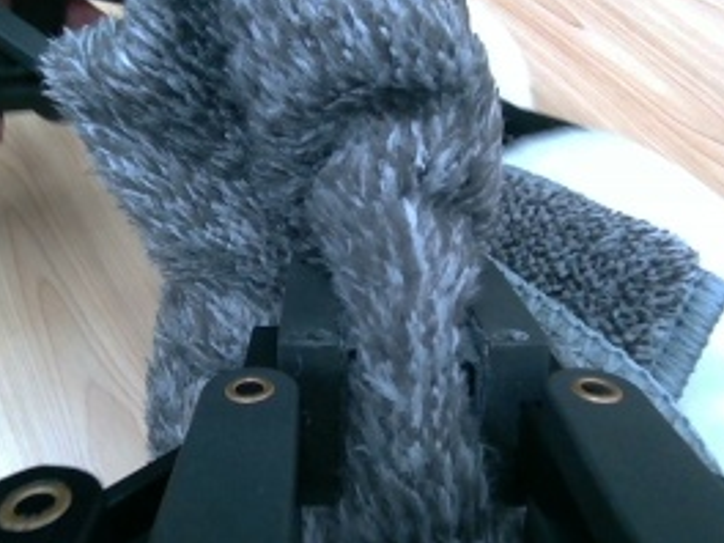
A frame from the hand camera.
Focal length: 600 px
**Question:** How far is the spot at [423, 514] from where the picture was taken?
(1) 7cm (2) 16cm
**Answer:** 1

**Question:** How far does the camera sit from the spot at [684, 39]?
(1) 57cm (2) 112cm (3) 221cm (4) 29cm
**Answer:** 4

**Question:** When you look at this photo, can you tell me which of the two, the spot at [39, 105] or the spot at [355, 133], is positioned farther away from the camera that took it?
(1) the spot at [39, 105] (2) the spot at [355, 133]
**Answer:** 1

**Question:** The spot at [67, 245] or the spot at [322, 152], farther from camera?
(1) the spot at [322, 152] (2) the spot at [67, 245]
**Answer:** 2

